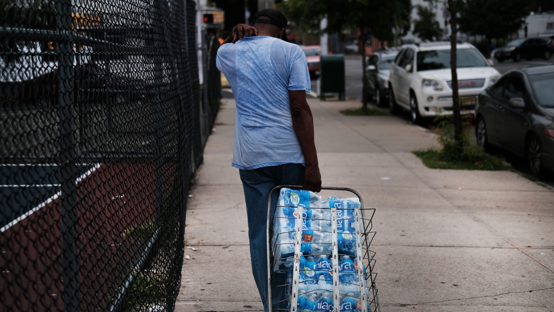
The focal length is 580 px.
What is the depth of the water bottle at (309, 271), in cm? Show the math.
Edges: (302, 256), (302, 282)
Actual span ~ 12.8 cm
Span in pixels = 282 - 256 = 26 px
Depth = focal length * actual span / span in pixels = 580 * 12.8 / 26 = 285.5 cm
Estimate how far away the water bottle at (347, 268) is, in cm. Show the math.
Edges: (348, 256), (348, 285)
Actual span ~ 14.4 cm
Span in pixels = 285 - 256 = 29 px
Depth = focal length * actual span / span in pixels = 580 * 14.4 / 29 = 288.0 cm
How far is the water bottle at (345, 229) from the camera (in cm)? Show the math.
Edges: (345, 209), (347, 254)
Actual span ~ 22.9 cm
Span in pixels = sqrt((347 - 345)**2 + (254 - 209)**2) = 45 px
Depth = focal length * actual span / span in pixels = 580 * 22.9 / 45 = 295.2 cm
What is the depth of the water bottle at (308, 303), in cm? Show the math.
Edges: (297, 302), (316, 302)
Actual span ~ 9.7 cm
Span in pixels = 316 - 297 = 19 px
Depth = focal length * actual span / span in pixels = 580 * 9.7 / 19 = 296.1 cm
